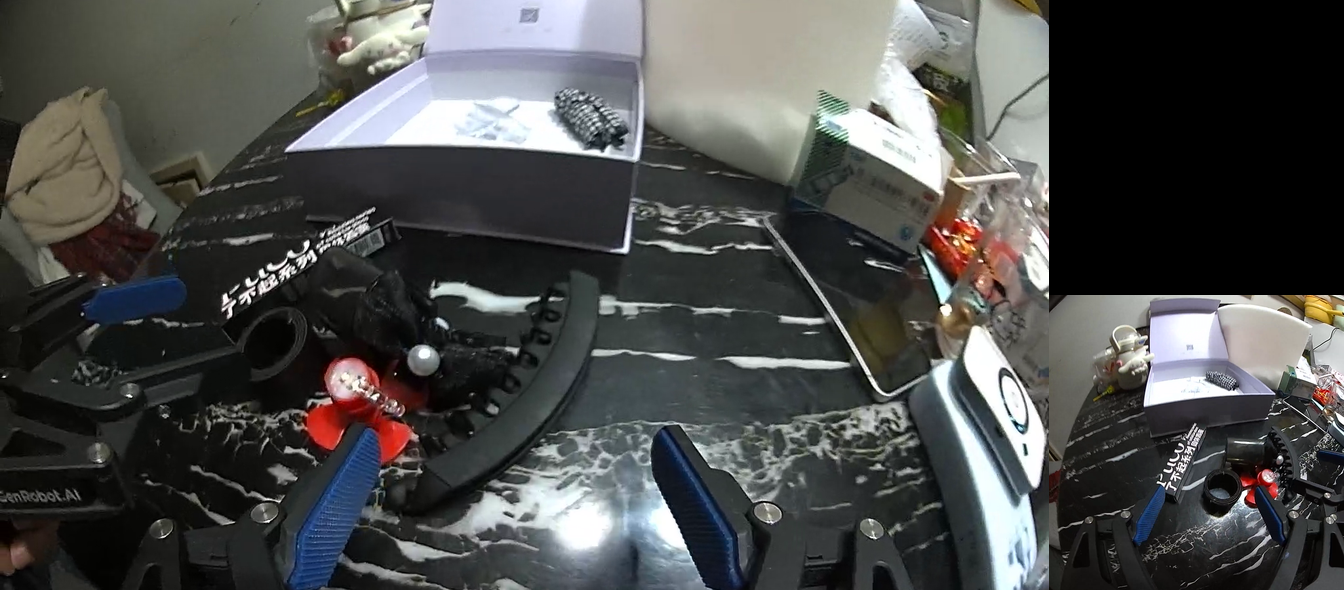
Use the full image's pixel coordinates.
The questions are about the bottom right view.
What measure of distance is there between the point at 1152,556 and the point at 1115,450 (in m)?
0.17

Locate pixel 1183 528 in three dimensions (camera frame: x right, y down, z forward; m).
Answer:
(-0.016, 0.091, 0.128)

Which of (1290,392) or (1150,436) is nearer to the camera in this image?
(1150,436)

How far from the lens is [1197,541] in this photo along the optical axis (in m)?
0.12

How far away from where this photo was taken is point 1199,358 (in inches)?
13.35

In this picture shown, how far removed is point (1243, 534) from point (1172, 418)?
0.18 meters

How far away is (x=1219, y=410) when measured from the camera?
0.21m

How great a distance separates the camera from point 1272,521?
6.7 cm

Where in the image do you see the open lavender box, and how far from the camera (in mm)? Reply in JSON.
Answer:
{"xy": [1209, 417], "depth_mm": 219}

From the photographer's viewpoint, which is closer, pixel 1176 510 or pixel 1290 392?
pixel 1176 510

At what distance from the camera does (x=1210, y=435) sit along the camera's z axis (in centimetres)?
22.1

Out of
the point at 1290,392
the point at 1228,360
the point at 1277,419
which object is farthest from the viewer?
the point at 1228,360

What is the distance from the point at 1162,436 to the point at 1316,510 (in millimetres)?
262

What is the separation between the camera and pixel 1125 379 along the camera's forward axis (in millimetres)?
310

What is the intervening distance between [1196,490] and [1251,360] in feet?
1.20

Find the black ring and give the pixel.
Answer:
[1222,488]

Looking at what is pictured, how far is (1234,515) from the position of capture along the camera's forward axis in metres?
0.14

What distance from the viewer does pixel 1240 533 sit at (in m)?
0.12

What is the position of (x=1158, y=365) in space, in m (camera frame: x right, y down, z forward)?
(-0.107, -0.208, 0.325)
